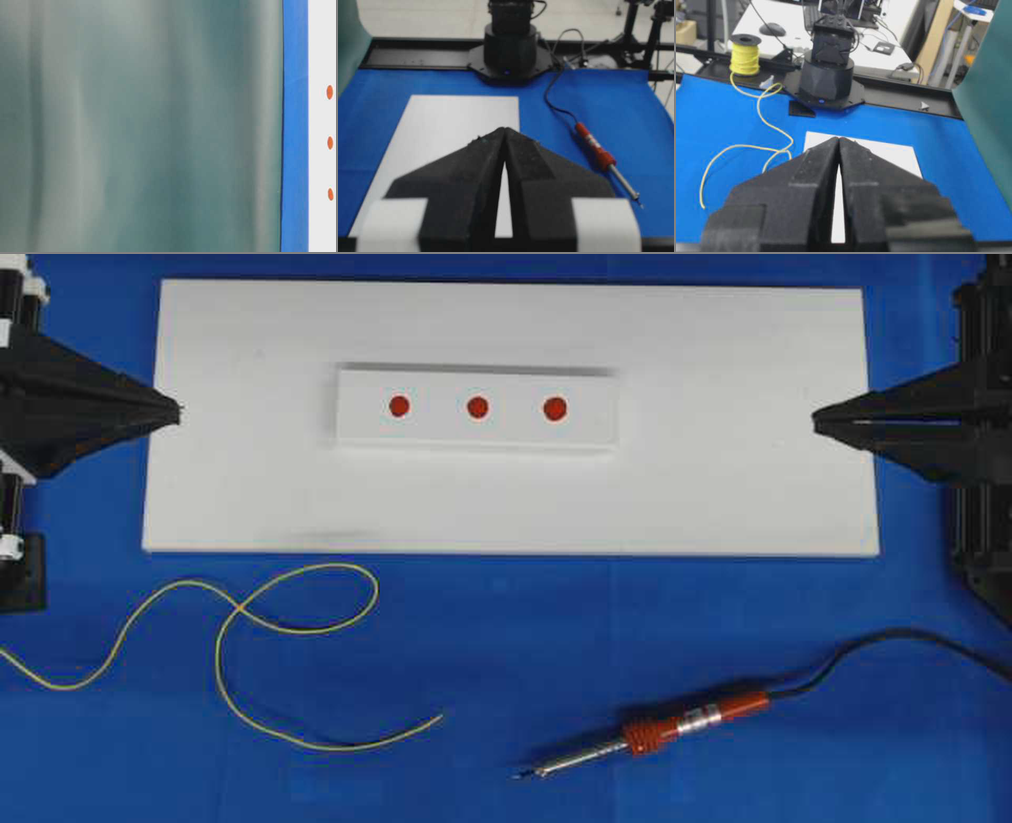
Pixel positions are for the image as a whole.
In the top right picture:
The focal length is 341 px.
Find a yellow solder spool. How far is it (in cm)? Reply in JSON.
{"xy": [745, 53], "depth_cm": 77.6}
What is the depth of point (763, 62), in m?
0.86
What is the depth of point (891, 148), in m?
0.65
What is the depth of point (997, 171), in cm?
59.2
